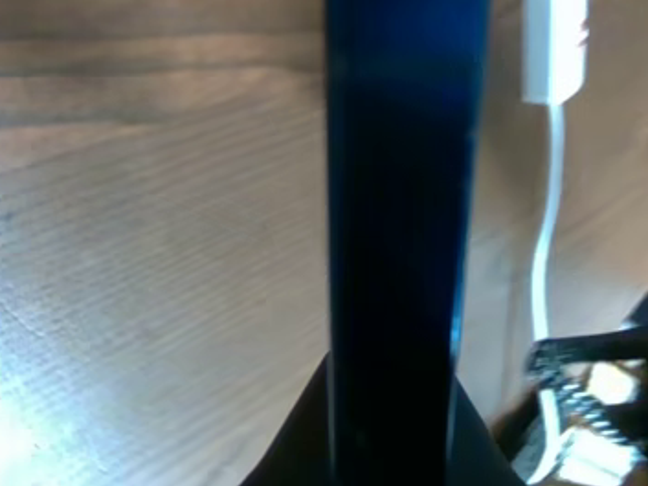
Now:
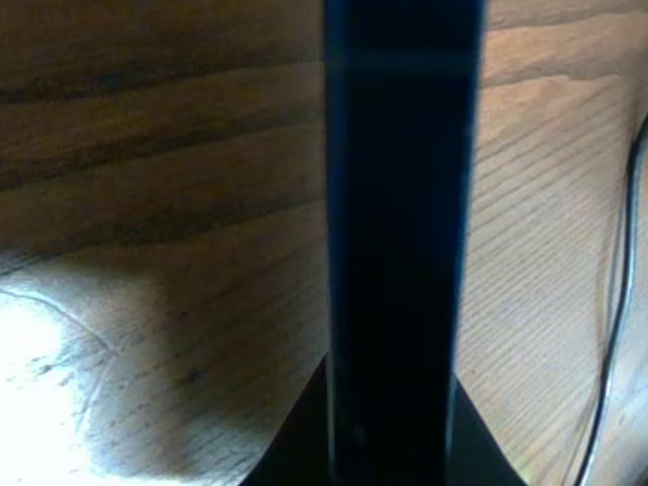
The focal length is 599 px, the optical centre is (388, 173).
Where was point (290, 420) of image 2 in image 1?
on the gripper
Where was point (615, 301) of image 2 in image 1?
hidden
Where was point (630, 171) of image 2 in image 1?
hidden
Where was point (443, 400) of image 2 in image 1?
on the gripper
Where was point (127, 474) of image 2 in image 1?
out of view
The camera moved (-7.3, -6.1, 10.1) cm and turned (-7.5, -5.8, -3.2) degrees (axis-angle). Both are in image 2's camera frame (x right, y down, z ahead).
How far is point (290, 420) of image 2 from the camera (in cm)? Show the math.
In image 1: it moves with the camera, so can't triangulate
Depth by eye ≈ 7.0 cm
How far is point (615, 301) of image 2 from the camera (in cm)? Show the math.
In image 1: hidden, so can't triangulate
Depth by eye ≈ 28.0 cm
